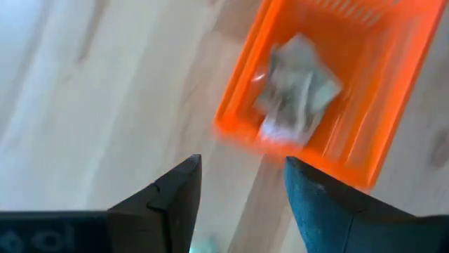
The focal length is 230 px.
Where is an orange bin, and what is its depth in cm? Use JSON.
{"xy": [370, 35], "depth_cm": 20.3}
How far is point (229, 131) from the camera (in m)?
0.148
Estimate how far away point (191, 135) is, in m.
0.203
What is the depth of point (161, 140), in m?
0.202
